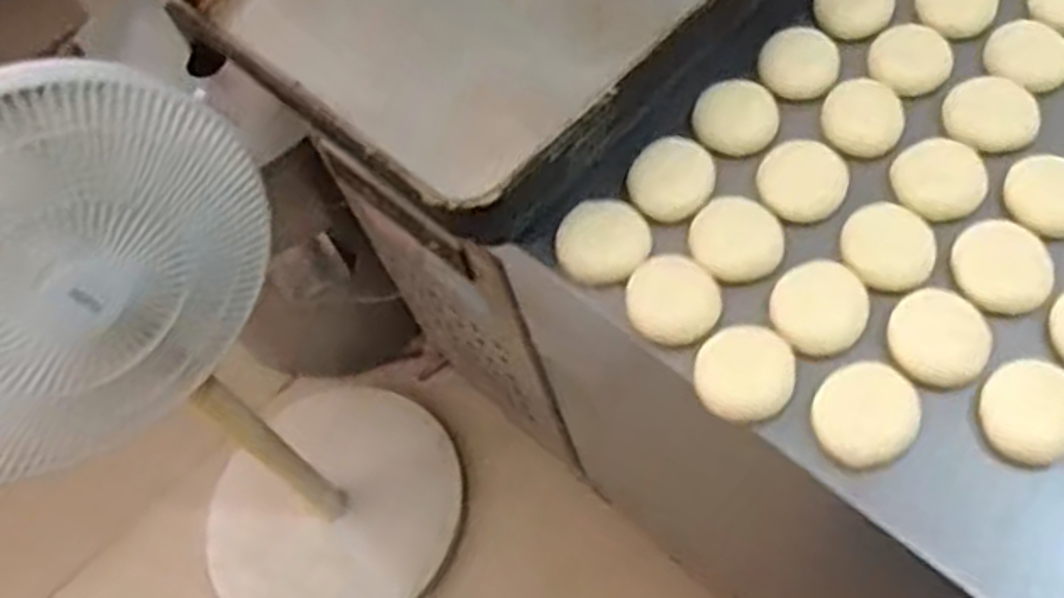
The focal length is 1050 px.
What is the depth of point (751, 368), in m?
0.692
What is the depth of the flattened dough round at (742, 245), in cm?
75.9
